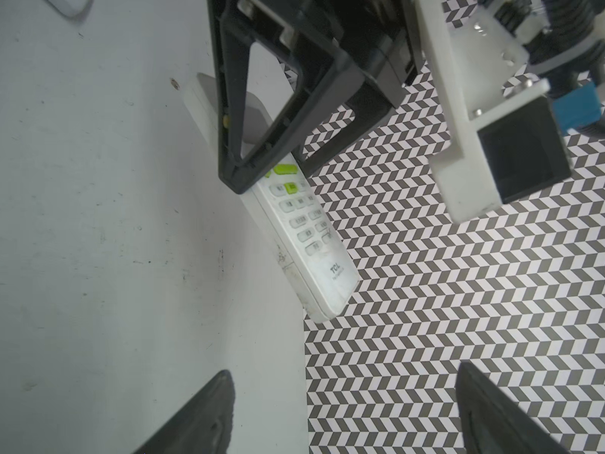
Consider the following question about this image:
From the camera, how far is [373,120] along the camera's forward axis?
0.480 ft

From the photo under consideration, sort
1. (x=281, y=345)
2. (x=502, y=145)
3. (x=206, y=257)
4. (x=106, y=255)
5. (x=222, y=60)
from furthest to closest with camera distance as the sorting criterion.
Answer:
(x=281, y=345) > (x=206, y=257) > (x=106, y=255) > (x=222, y=60) > (x=502, y=145)

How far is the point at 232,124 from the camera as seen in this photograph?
123 millimetres

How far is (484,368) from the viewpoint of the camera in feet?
1.44

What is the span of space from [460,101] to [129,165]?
0.891 ft

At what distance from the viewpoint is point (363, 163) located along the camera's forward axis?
662 millimetres

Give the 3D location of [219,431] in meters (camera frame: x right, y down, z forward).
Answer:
(-0.027, 0.063, 0.084)

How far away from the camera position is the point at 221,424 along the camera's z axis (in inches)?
3.34

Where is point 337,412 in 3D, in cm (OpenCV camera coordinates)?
(7.7, 37.4, 51.6)

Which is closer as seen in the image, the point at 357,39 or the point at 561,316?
the point at 357,39

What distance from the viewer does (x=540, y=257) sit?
0.45m

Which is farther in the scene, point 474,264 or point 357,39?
point 474,264

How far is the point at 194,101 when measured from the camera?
5.32 inches

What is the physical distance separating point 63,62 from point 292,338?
0.47 meters

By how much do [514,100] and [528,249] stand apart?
54.6cm

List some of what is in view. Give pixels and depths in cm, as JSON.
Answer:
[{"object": "remote control", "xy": [312, 244], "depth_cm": 13.8}]

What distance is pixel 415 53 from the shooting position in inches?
4.29

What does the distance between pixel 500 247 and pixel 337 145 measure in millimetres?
518
